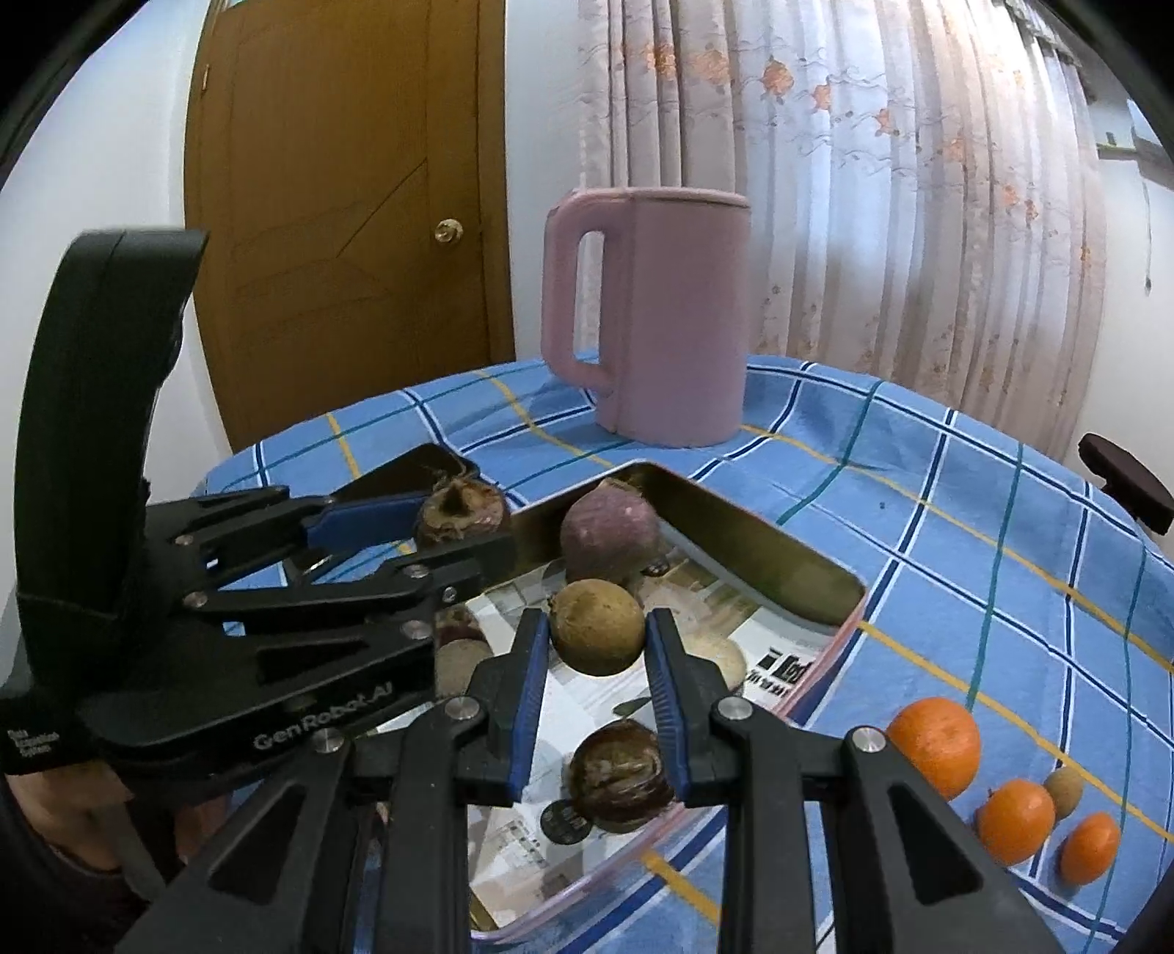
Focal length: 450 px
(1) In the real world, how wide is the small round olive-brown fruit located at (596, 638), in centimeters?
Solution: 2.4 centimeters
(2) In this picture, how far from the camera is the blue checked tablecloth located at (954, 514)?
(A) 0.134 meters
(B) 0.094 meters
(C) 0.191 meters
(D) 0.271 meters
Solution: D
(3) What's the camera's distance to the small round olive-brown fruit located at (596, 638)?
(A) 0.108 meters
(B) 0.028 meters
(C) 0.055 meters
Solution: A
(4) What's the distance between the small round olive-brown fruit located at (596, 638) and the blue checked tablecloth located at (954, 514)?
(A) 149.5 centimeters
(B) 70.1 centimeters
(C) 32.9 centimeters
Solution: C
